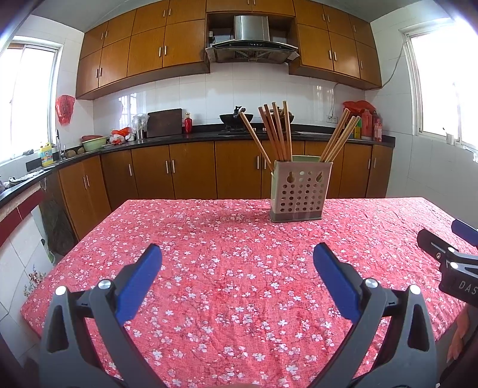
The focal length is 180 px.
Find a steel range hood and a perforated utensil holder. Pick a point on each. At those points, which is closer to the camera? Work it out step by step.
Steel range hood: at (253, 45), depth ≈ 120.6 cm
Perforated utensil holder: at (299, 186), depth ≈ 37.9 cm
Compare the depths: 37.9 < 120.6
Closer to the camera: perforated utensil holder
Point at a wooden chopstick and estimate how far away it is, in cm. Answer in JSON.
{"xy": [287, 123], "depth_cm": 29.8}
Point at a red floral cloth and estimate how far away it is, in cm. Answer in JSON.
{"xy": [238, 305], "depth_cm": 20.6}
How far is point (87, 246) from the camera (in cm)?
28.8
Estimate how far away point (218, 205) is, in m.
0.49
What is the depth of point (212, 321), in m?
0.18
